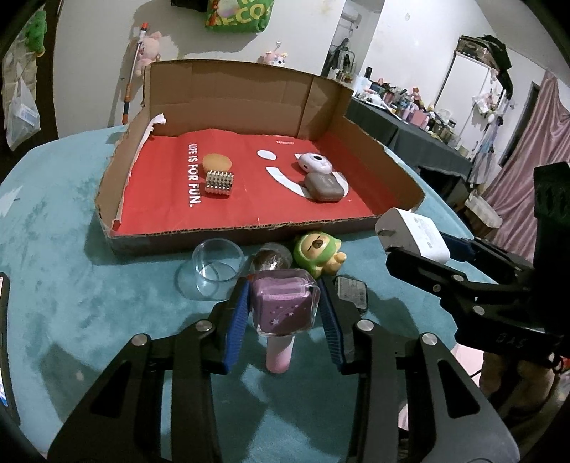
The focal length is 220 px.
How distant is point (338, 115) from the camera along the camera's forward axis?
388mm

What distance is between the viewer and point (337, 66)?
1.160 meters

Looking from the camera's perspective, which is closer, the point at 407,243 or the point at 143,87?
the point at 407,243

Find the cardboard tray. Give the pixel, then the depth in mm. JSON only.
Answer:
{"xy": [249, 92], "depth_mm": 322}

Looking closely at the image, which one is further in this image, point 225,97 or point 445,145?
point 445,145

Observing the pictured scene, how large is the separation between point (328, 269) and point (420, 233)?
0.283 ft

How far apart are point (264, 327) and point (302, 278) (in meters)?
0.033

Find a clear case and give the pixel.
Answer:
(285, 302)

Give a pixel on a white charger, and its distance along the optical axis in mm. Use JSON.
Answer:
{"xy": [413, 233], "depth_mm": 126}

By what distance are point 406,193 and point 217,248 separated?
0.260 metres

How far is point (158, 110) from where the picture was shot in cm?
28.2

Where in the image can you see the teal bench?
[71, 267]

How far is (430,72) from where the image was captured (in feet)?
4.188

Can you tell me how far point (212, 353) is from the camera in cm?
6.6

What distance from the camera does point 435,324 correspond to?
0.189 meters

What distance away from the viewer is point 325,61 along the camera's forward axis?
43.54 inches

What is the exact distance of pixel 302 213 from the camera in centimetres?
25.7

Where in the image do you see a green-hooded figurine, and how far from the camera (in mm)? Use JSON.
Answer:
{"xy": [319, 251], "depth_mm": 188}

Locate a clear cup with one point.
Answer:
[217,267]

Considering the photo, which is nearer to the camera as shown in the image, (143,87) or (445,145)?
(143,87)

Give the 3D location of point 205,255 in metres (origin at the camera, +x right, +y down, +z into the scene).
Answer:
(-0.065, 0.023, 0.174)

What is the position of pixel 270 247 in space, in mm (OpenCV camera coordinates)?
(-10, 17, 185)

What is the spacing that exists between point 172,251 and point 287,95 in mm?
328
